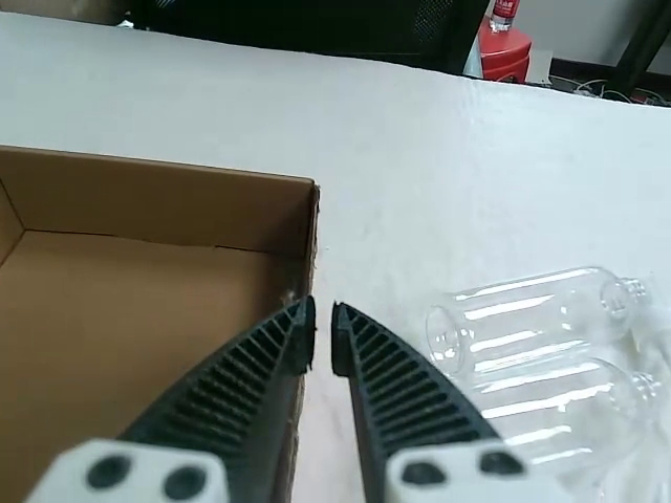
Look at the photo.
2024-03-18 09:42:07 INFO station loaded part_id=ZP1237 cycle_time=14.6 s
### Which is farther from the spot the photo was taken from, point 83,460 or point 502,74?
point 502,74

### is point 458,416 more distant from the lens than point 48,379
No.

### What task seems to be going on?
Probably putting clear bottles into a box

### In the actual world, the bottles at 535,308 are how far from point 453,300, in m? Leave out the unit.
0.047

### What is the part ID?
ZP1237

### For this image, determine the depth of the bottles at 535,308. Answer in m. Leave out the unit.
0.260

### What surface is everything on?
A plain white tabletop.

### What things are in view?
Open cardboard box, clear plastic bottles, gripper fingers, red stool in the background

